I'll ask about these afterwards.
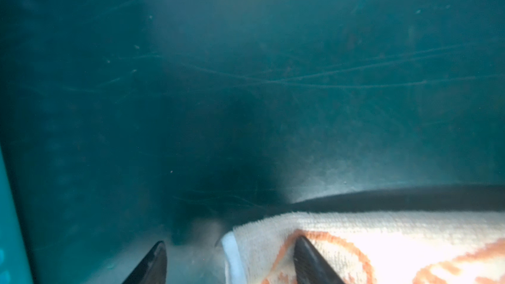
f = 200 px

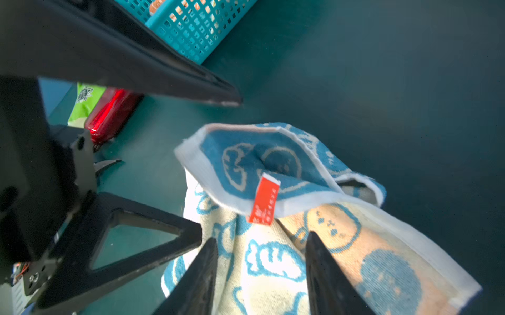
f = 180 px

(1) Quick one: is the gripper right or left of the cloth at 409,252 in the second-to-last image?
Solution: Left
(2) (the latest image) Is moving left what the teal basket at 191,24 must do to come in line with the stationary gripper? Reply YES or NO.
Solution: NO
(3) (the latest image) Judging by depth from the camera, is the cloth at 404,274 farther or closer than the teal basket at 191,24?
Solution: Closer
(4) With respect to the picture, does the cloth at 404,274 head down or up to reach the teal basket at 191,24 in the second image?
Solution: Up
